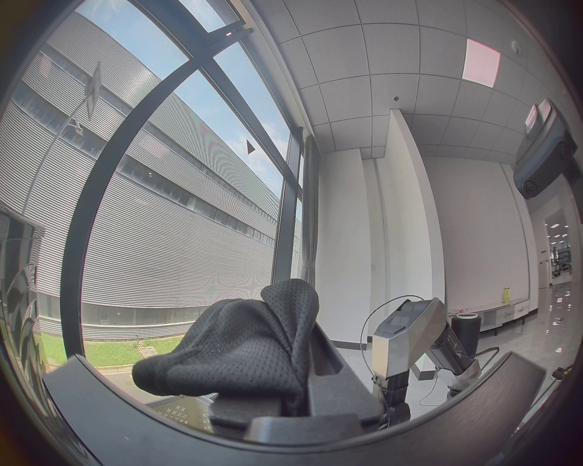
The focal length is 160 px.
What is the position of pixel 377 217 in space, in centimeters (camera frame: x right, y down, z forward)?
(121.7, -22.2, 207.8)

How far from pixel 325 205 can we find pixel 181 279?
1.943m

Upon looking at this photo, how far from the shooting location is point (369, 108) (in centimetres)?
168.3

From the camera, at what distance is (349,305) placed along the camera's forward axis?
1665 mm

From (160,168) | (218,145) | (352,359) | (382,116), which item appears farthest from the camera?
(382,116)

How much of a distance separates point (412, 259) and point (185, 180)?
2.024m

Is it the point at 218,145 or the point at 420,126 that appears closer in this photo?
the point at 218,145

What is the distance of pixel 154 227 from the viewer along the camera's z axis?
55.6 cm

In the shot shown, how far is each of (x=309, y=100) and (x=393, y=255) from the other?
2.309 m

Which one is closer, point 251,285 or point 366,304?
point 251,285

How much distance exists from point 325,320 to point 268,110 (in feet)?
8.183

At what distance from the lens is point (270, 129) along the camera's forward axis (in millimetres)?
1521

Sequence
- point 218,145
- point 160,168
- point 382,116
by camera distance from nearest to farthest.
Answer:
point 160,168 → point 218,145 → point 382,116

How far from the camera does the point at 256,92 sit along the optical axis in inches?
49.16

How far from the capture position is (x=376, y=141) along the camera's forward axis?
217.7cm

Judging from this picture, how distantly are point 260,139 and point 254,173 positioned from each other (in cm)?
33.3

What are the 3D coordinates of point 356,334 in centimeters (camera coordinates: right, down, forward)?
(73.0, 115.2, 152.6)

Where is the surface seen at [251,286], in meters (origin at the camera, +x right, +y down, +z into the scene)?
(-0.304, 0.405, 1.149)

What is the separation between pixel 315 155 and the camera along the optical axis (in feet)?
7.529

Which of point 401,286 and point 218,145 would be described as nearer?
point 218,145

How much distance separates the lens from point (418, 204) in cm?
130.2

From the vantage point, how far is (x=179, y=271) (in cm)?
66.0

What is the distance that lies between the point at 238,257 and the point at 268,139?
109.1 centimetres
